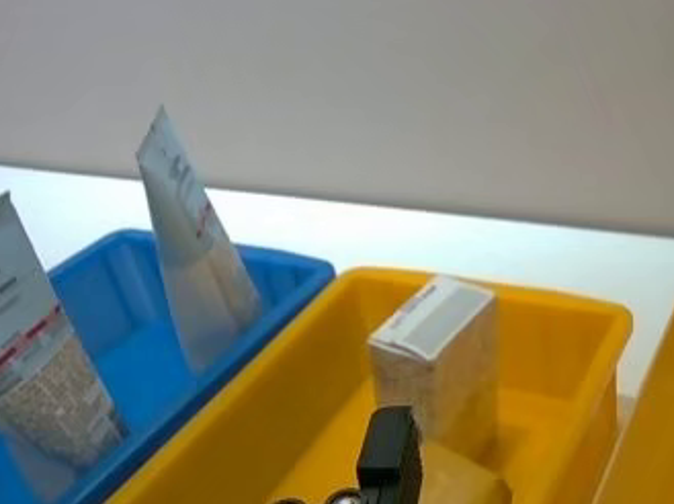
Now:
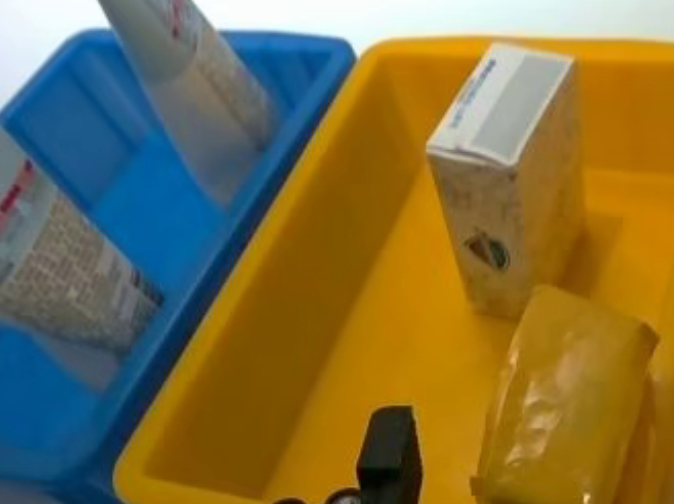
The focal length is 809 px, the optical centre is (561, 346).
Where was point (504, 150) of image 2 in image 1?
[427, 348]
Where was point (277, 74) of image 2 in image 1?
[269, 280]
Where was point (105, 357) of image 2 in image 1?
[66, 472]
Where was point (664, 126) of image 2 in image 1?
[571, 359]
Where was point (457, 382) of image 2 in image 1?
out of view
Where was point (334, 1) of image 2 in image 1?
[332, 237]
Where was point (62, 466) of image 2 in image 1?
out of view
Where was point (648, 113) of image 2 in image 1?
[558, 348]
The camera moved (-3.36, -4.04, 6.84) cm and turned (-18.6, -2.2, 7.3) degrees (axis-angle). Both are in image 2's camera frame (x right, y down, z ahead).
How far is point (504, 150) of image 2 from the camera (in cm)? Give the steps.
Same point in image 1: (427, 348)
Lens distortion: small
With the camera's turn undone = (427, 348) rotated by (18.6, 2.2, -7.3) degrees = (437, 94)
Parallax in x = 437 − 504 = -67 px
Pixels from centre = 437 − 561 = -124 px
Depth = (focal length × move right − pixels from centre × move ahead) ÷ parallax = (809 × (-3.36) − (-124) × 6.84) ÷ (-67) = (-2718.24 − (-848.16)) ÷ (-67) = -1870.08 ÷ (-67) = 27.9 cm
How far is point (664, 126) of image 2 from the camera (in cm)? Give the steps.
Same point in image 1: (571, 359)
Lens distortion: small
With the camera's turn undone = (571, 359) rotated by (18.6, 2.2, -7.3) degrees = (588, 85)
Parallax in x = 588 − 664 = -76 px
Pixels from centre = 588 − 561 = 27 px
Depth = (focal length × move right − pixels from centre × move ahead) ÷ parallax = (809 × (-3.36) − 27 × 6.84) ÷ (-76) = (-2718.24 − 184.68) ÷ (-76) = -2902.92 ÷ (-76) = 38.2 cm
